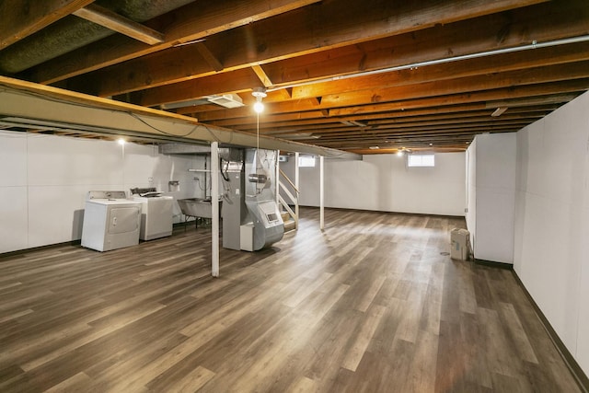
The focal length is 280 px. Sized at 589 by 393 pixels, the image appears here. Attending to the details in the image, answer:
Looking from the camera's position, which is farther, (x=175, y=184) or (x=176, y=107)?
(x=175, y=184)

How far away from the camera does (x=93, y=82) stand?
2.47 meters

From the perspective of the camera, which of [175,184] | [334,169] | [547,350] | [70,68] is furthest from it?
[334,169]

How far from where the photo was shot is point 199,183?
822 cm

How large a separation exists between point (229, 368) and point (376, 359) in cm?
115

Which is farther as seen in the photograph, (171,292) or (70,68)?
(171,292)

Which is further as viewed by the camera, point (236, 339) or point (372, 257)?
point (372, 257)

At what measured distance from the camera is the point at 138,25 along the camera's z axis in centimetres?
133

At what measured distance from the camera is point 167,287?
3590 millimetres

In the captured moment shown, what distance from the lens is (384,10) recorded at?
1.32m

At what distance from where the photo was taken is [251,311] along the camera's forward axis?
2.99 metres

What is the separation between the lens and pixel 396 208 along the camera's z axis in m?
9.93

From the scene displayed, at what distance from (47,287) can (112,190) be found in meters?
3.11

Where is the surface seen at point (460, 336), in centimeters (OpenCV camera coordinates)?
(151, 127, 255)

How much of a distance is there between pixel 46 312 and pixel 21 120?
196 centimetres

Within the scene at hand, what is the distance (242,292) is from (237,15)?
3023 millimetres

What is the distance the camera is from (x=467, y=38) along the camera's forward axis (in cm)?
153

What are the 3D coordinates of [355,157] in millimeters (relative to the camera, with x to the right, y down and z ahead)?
(2130, -1345, 9766)

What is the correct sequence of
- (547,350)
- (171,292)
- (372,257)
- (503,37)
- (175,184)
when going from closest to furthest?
(503,37) < (547,350) < (171,292) < (372,257) < (175,184)

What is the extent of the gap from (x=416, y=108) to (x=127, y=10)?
2.62m

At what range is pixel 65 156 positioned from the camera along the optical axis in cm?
546

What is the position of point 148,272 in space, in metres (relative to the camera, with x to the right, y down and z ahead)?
(-2.14, 1.12, 4.11)

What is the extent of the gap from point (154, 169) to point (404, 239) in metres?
6.26
